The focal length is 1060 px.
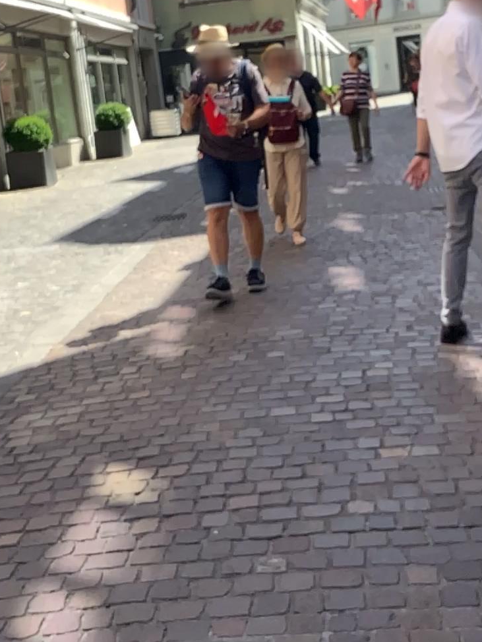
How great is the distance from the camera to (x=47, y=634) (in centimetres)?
268

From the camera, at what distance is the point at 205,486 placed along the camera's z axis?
3.51 metres

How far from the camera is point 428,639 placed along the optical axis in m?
2.45

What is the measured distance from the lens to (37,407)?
15.3 ft

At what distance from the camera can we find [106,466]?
3.81 m

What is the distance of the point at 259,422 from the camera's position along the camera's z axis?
4127 mm

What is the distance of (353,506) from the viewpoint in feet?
10.6

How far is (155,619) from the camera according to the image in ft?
8.77
